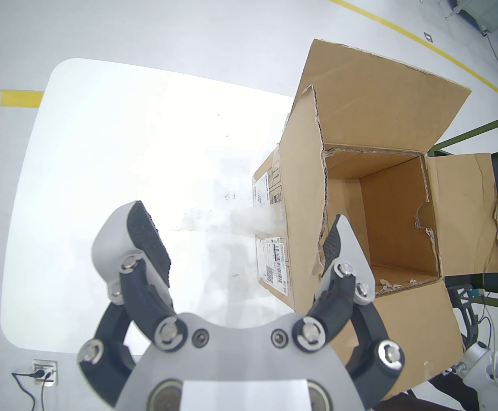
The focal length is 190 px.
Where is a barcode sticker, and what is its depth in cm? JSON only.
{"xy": [270, 254], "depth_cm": 29.8}
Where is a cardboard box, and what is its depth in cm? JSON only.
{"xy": [365, 119], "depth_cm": 26.1}
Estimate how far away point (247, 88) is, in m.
0.449
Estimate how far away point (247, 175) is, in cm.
41.9
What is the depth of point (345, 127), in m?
0.270
